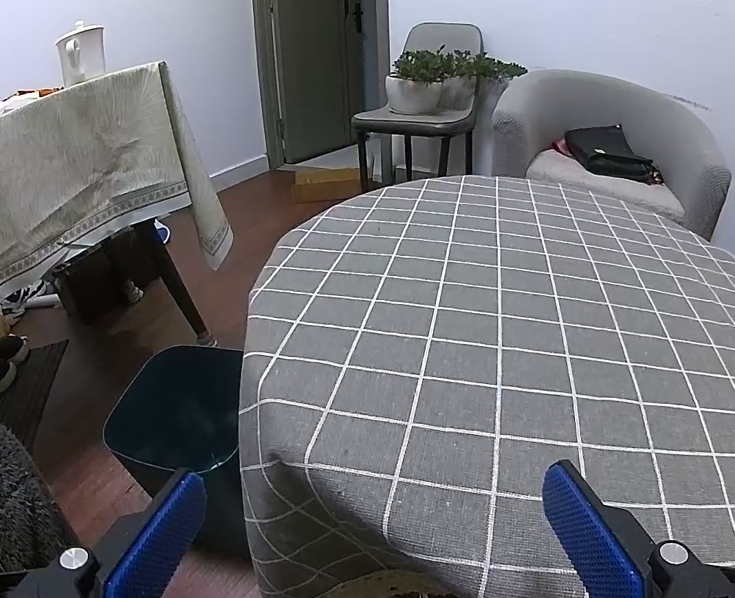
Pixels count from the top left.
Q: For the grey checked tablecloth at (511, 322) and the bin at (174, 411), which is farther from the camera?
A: The bin is the more distant one.
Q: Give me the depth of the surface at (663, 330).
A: Estimated at 23.8 cm.
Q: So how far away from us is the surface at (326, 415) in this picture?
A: Roughly 19.5 cm from the viewpoint.
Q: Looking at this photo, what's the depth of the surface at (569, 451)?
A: Maybe 16.7 cm.
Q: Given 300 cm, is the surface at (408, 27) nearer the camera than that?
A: Yes.
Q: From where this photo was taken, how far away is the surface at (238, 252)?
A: Depth: 156.2 cm.
